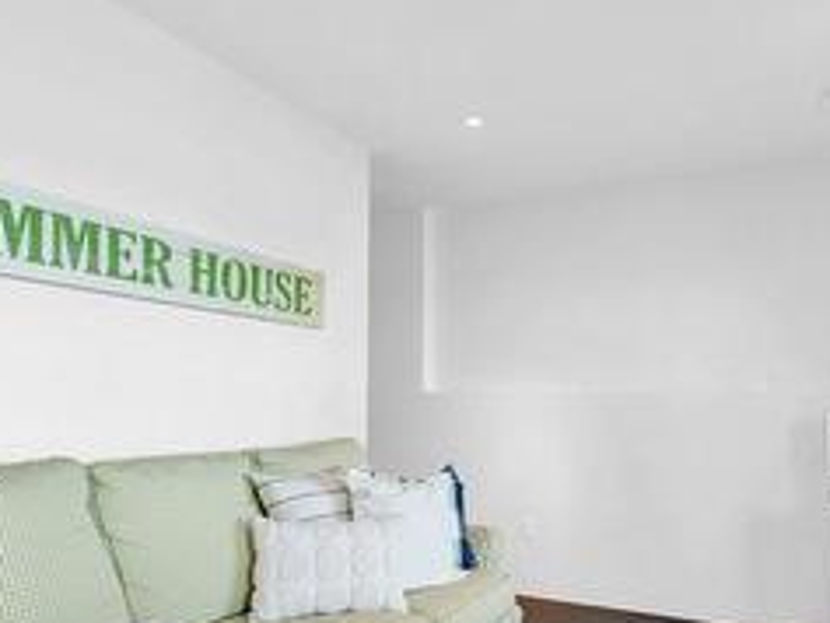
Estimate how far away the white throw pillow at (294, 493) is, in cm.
251.2
